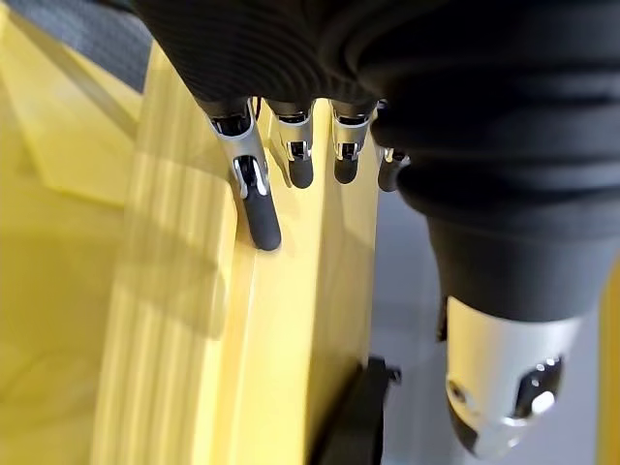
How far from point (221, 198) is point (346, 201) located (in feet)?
0.665

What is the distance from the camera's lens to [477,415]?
0.076 metres

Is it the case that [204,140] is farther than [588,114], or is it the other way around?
[204,140]

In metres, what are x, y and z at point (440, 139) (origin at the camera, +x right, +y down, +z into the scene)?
(0.021, -0.018, 0.051)

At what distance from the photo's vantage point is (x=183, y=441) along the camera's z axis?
105 millimetres

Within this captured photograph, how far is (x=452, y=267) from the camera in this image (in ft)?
0.207

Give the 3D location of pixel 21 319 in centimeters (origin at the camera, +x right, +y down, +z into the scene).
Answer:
(-30.6, 7.2, 31.3)

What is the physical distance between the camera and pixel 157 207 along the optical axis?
0.115 metres

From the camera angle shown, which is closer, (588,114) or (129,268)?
(588,114)

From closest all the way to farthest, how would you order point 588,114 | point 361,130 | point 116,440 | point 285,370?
point 588,114 < point 116,440 < point 361,130 < point 285,370

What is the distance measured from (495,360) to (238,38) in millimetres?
90

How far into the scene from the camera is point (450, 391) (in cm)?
8.0

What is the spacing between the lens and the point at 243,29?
0.207ft

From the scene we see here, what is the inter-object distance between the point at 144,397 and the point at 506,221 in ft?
0.403

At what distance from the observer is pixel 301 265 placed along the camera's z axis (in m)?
0.193

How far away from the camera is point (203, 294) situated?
11.0cm

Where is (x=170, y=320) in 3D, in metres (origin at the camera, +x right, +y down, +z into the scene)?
(-0.053, 0.025, 0.110)

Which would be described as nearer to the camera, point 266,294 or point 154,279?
point 154,279

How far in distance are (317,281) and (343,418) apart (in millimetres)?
124

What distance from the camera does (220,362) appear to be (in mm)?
114

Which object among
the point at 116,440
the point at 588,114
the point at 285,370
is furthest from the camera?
the point at 285,370

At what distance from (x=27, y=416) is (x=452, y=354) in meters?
0.446

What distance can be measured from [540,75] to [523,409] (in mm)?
70
